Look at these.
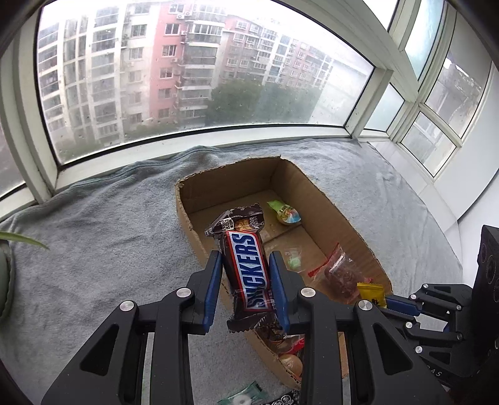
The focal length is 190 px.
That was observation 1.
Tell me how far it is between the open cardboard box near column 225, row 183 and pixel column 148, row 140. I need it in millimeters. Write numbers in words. one hundred seventy-two millimetres
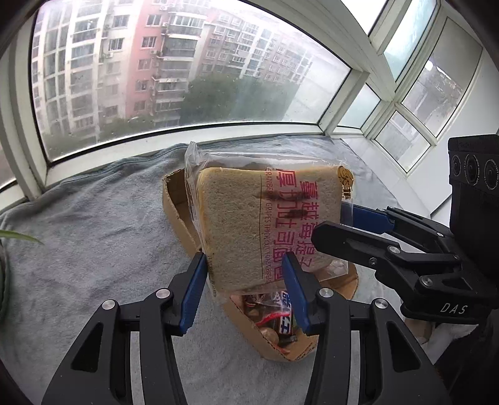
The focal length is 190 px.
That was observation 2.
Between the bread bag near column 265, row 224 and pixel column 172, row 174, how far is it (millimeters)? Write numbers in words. one hundred fifty-nine millimetres
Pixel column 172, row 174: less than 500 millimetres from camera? yes
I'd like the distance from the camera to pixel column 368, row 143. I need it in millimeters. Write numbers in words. one thousand forty-five millimetres
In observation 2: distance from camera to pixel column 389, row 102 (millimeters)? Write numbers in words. eight hundred seventy-two millimetres
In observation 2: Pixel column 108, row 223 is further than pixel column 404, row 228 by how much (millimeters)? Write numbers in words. ninety-eight millimetres
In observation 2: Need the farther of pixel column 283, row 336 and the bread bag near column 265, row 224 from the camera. pixel column 283, row 336
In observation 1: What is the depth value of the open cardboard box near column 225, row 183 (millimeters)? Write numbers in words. two hundred forty-eight millimetres
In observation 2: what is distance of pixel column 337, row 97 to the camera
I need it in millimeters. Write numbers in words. five hundred seventy-eight millimetres
